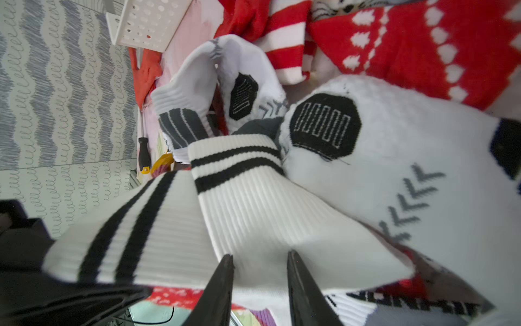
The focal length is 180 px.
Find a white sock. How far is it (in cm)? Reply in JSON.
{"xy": [407, 160], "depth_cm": 10.0}
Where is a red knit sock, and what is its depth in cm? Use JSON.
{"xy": [442, 48], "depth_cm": 10.6}
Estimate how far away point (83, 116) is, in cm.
46.3
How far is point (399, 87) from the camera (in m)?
0.117
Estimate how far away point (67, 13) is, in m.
0.387
